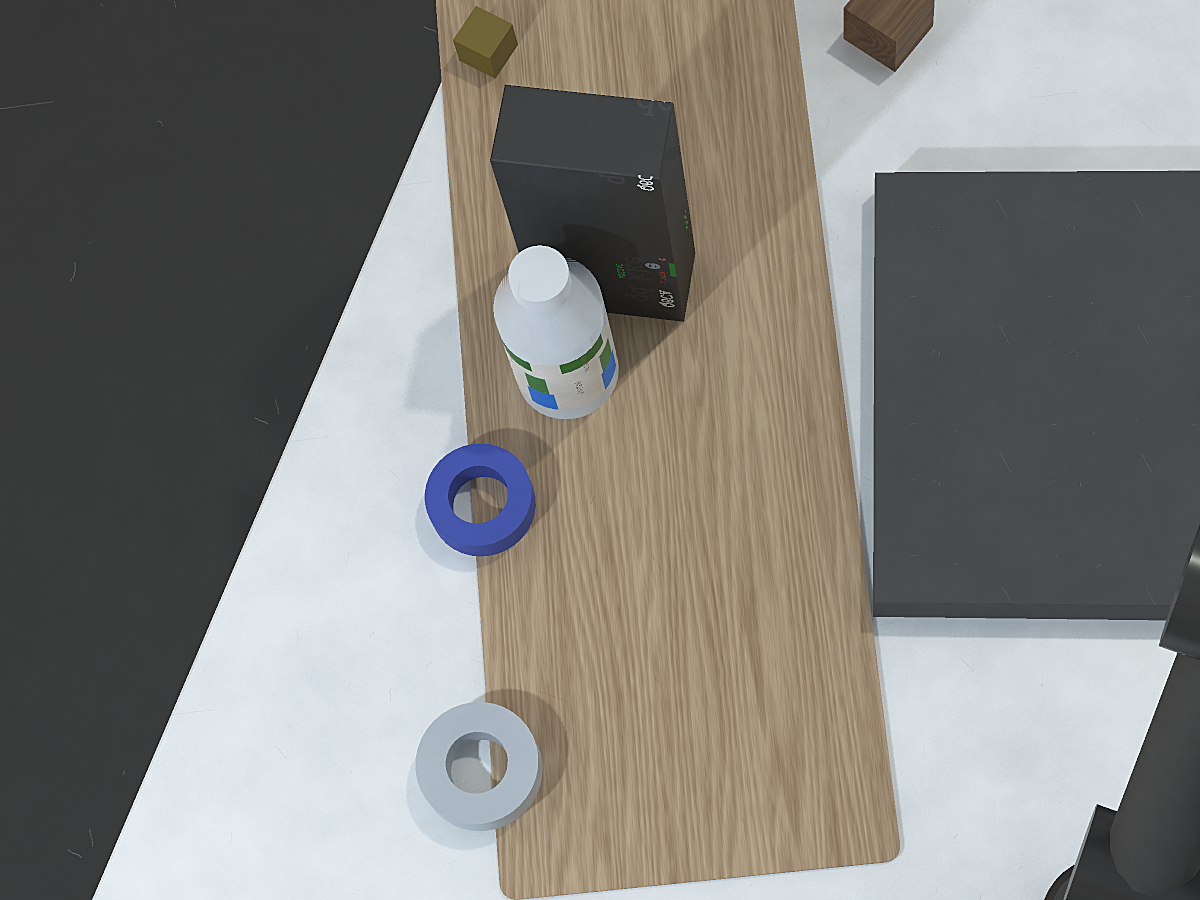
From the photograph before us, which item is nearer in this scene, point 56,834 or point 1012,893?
point 1012,893

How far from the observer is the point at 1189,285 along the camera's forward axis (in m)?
1.32

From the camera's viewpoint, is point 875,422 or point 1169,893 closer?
point 1169,893

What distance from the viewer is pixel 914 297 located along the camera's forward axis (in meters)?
1.34

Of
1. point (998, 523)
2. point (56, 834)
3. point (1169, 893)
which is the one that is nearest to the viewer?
point (1169, 893)

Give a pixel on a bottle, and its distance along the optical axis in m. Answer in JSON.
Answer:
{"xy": [556, 333], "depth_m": 1.263}

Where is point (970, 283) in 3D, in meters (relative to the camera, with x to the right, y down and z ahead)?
(0.196, -0.088, 1.337)

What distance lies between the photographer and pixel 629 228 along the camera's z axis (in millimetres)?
1262

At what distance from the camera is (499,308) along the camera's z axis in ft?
4.18

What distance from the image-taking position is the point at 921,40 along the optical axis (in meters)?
1.42

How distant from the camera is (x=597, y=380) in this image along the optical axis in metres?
1.33

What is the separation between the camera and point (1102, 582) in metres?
1.28

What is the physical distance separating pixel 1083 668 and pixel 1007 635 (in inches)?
1.65

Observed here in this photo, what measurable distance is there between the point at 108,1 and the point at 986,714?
4.371 ft

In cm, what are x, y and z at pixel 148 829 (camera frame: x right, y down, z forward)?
(-23.5, 19.7, 131.1)

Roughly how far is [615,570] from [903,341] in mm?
194

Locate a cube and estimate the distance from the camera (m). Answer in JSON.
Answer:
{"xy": [485, 42], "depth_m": 1.412}

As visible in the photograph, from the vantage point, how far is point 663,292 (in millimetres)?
1336

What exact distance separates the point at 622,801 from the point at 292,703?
18.3 centimetres
